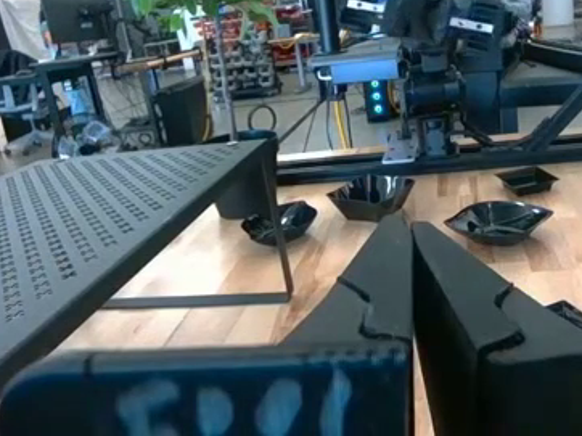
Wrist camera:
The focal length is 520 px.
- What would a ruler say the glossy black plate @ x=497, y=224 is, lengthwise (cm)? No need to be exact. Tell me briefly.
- close to 11 cm
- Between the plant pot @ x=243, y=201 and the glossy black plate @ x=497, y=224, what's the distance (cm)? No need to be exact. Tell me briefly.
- Straight line: 35 cm.
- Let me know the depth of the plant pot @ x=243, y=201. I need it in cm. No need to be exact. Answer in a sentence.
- That's 73 cm.
